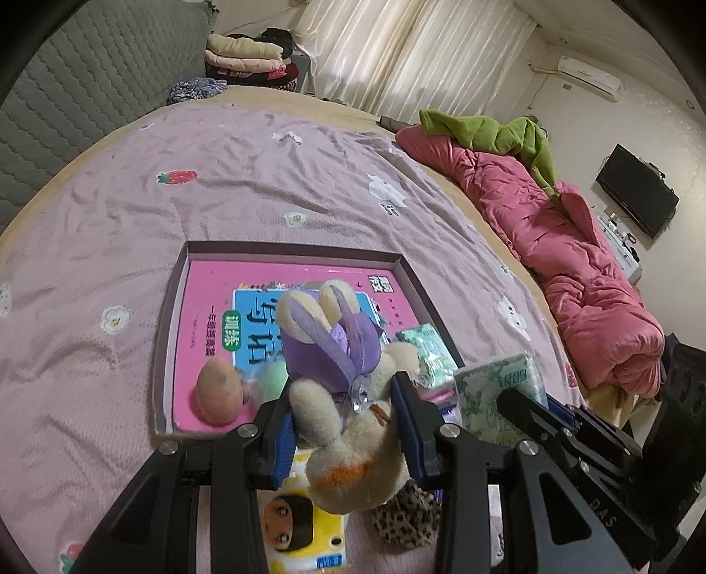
### The spot at pixel (242,434) and the spot at pixel (248,289): how much farther off is the second one?
218 mm

### The spot at pixel (165,189) and the spot at pixel (473,214): how much farther off is the second one?
421 mm

### The spot at pixel (362,350) and the spot at pixel (204,186): how much farther off is the second one?
266 mm

### Find the distance between the spot at pixel (279,456) and the camera.
74 mm

